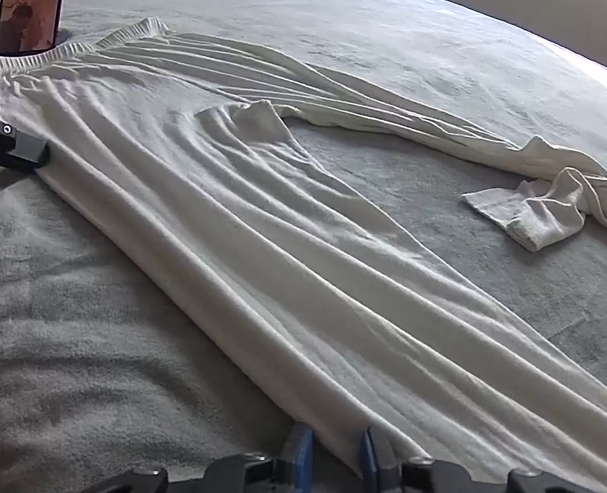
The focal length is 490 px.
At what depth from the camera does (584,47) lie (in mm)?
2097

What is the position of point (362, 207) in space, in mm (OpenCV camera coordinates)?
(31, -21, 262)

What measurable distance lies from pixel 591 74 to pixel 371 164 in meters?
1.02

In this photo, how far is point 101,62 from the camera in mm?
413

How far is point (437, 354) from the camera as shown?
180mm

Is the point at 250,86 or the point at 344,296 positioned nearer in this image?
the point at 344,296

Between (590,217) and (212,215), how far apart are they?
10.91 inches

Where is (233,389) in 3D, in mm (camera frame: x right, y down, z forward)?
(-24, 48, 160)

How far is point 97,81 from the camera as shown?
365mm

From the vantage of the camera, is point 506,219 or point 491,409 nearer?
point 491,409

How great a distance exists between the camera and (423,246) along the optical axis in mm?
245

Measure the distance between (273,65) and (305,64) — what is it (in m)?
0.03

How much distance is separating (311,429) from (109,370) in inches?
2.97

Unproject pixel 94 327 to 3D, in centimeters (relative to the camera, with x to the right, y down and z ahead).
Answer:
(-7.9, 2.8, 17.2)

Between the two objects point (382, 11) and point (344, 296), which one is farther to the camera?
point (382, 11)

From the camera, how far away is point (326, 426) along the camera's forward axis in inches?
5.34

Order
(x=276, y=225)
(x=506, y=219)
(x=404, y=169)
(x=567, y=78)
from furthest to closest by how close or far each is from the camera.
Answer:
(x=567, y=78) > (x=404, y=169) > (x=506, y=219) > (x=276, y=225)

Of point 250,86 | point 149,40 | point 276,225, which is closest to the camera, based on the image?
point 276,225

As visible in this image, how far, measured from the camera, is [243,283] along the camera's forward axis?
0.20 metres

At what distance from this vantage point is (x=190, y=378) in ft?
0.53

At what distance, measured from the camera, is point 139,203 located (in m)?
0.23

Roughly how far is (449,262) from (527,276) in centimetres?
4.6

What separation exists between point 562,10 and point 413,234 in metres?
2.55
